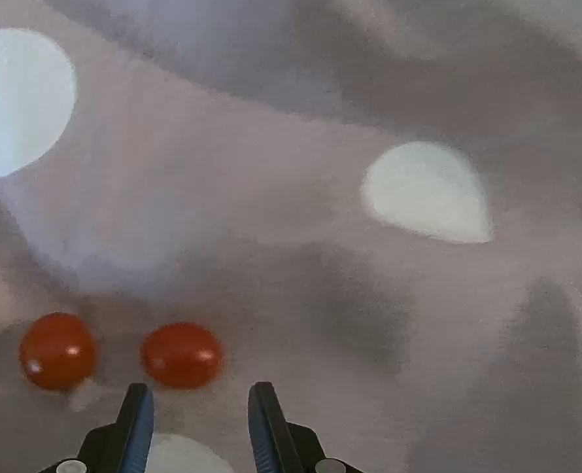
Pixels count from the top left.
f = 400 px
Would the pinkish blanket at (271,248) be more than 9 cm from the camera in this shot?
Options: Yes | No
Yes

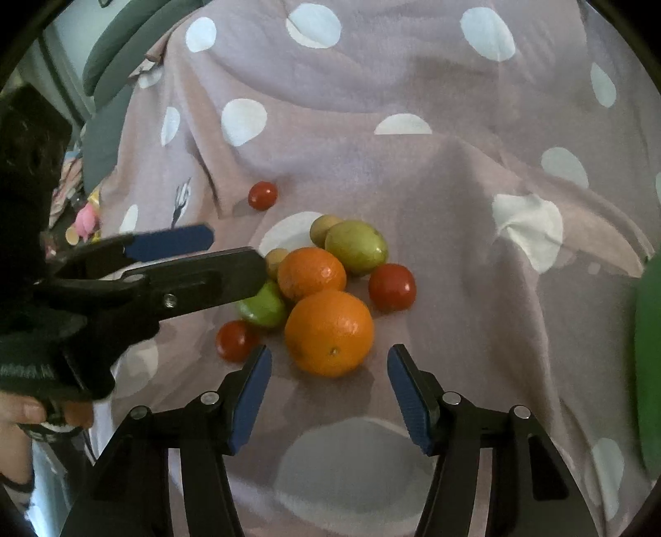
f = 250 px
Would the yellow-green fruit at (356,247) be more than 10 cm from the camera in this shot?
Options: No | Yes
Yes

